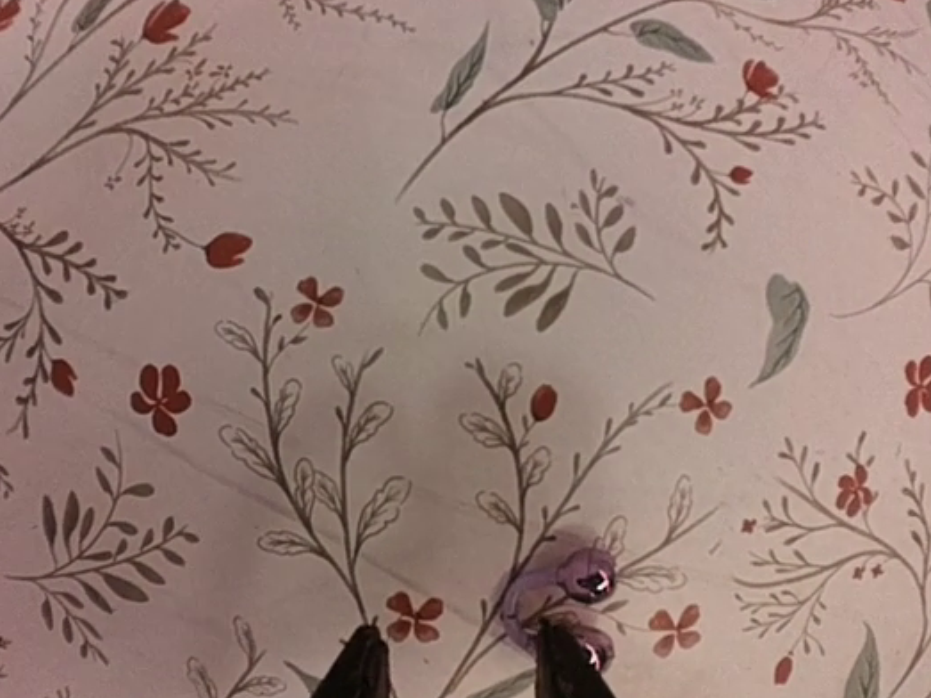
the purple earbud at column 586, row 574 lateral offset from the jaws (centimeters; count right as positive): +3
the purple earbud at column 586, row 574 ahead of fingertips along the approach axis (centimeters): 3
